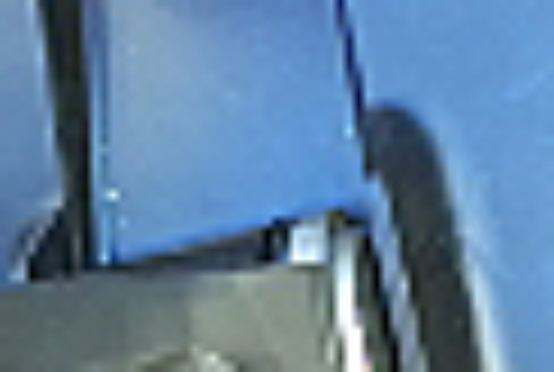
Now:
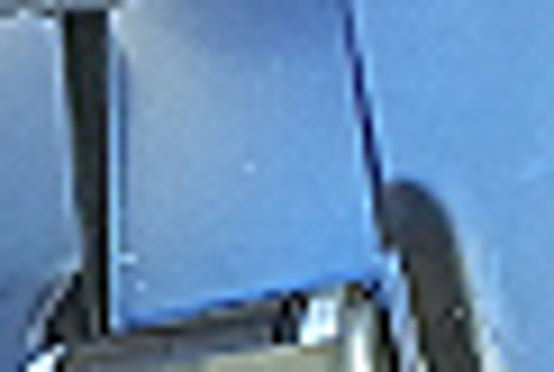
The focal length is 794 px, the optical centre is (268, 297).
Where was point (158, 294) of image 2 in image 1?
[142, 230]
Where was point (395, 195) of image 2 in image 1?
[377, 121]
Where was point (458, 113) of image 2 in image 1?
[442, 36]
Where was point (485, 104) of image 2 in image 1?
[469, 25]
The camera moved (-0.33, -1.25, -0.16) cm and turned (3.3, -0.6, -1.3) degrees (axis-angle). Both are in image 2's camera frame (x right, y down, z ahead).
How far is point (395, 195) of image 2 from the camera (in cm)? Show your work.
Same point in image 1: (377, 121)
Lens distortion: small
With the camera's turn undone = (377, 121) rotated by (-3.3, 0.6, 1.3) degrees = (388, 171)
Parallax in y = 171 - 195 = -24 px
Pixels from centre = 171 - 297 = -126 px
Depth = (focal length * move down - pixels from centre * move ahead) / parallax = (794 * (-1.25) - (-126) * (-0.16)) / (-24) = (-992.5 - 20.16) / (-24) = -1012.66 / (-24) = 42.2 cm
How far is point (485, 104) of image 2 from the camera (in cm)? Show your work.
Same point in image 1: (469, 25)
Lens distortion: small
With the camera's turn undone = (469, 25) rotated by (-3.3, 0.6, 1.3) degrees = (480, 79)
Parallax in y = 79 - 104 = -25 px
Pixels from centre = 79 - 297 = -218 px
Depth = (focal length * move down - pixels from centre * move ahead) / parallax = (794 * (-1.25) - (-218) * (-0.16)) / (-25) = (-992.5 - 34.88) / (-25) = -1027.38 / (-25) = 41.1 cm
